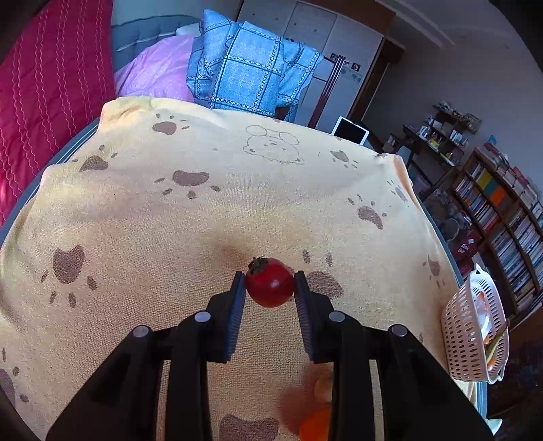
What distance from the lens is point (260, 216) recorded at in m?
0.208

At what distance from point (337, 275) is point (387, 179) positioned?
0.288 metres

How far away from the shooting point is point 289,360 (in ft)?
0.444

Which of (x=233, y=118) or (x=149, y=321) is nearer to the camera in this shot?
(x=149, y=321)

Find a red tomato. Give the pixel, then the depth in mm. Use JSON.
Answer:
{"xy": [269, 286], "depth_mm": 114}

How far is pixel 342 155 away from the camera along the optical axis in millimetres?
390

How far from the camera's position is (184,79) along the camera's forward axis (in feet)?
2.223

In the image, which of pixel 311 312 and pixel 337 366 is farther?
pixel 311 312

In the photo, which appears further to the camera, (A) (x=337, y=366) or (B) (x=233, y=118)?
(B) (x=233, y=118)

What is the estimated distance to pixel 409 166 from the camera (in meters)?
2.705

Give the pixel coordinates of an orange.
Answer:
[313,426]

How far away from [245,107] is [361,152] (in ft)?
1.080

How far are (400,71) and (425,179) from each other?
9.590 ft

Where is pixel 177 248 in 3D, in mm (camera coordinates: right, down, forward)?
(-77, 21, 163)

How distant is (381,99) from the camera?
3.717 meters

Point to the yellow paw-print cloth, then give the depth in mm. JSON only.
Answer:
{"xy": [203, 220], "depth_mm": 185}

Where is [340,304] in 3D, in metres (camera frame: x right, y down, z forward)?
(0.067, 0.076, 0.180)

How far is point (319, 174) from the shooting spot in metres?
0.308

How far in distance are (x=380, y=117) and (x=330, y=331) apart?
4945 millimetres

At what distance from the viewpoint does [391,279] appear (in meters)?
0.217
